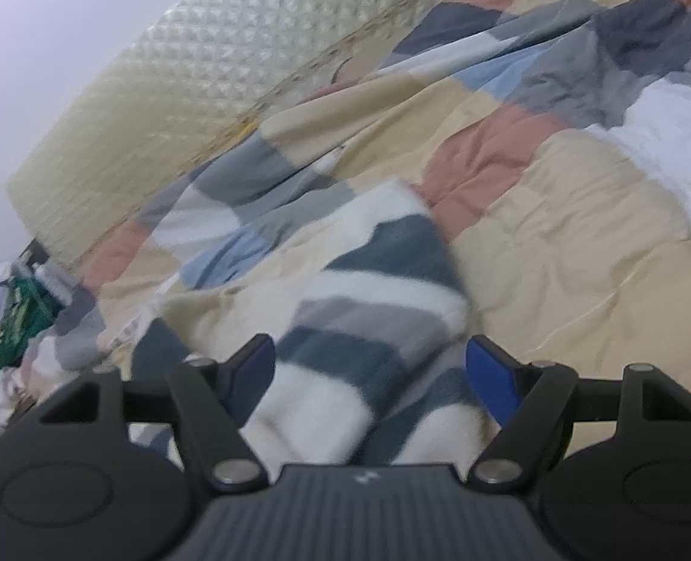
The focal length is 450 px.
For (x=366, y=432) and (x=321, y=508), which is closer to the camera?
(x=321, y=508)

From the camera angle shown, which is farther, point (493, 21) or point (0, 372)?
point (0, 372)

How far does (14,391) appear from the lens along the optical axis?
1058mm

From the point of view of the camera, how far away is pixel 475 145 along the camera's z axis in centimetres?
47.4

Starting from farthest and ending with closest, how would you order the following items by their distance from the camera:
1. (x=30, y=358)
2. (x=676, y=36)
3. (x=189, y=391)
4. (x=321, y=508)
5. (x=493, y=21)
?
(x=30, y=358), (x=493, y=21), (x=676, y=36), (x=189, y=391), (x=321, y=508)

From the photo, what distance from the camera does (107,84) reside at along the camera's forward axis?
1.00 m

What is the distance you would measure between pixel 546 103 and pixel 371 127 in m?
0.28

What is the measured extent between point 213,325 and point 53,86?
105.1cm

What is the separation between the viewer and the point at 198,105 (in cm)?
106.1

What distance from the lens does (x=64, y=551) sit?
0.04 meters

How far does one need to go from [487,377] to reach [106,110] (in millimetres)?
1249

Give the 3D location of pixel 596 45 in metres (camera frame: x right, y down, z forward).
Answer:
(0.317, -0.290, 0.438)

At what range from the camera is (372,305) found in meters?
0.33

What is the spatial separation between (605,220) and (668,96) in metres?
0.21

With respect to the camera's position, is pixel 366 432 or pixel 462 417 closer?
pixel 462 417

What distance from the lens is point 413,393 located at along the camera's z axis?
261 millimetres

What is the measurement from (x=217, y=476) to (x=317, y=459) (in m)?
0.22

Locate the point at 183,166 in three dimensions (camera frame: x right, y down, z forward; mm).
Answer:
(-444, -301, 1126)

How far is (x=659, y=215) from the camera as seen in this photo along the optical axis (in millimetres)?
254

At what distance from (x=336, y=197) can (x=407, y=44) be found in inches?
16.99

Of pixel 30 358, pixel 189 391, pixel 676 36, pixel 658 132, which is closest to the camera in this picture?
pixel 189 391

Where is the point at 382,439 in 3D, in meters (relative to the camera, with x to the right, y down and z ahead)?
(0.021, 0.096, 0.254)

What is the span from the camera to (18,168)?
107.2 centimetres
